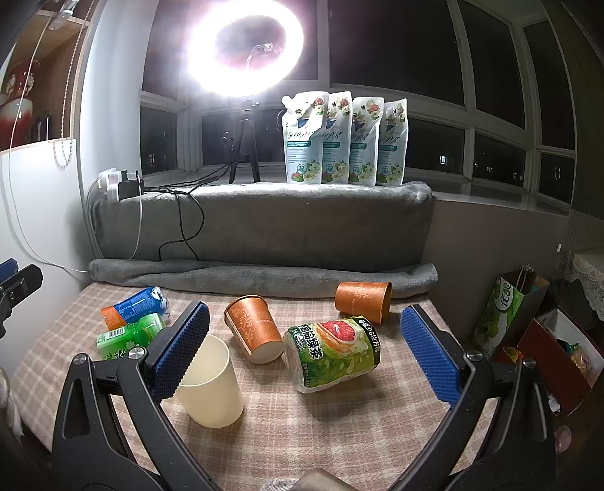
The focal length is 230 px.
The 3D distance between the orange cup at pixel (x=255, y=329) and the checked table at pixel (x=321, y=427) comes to 14.5 cm.
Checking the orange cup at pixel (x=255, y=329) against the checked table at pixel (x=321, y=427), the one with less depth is the checked table.
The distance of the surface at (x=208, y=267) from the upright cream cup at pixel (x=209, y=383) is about 31.4 cm.
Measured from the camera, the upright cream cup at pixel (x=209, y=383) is 15.0 cm away.
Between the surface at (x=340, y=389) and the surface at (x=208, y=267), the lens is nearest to the surface at (x=340, y=389).
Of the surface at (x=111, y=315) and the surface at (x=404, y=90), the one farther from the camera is the surface at (x=404, y=90).
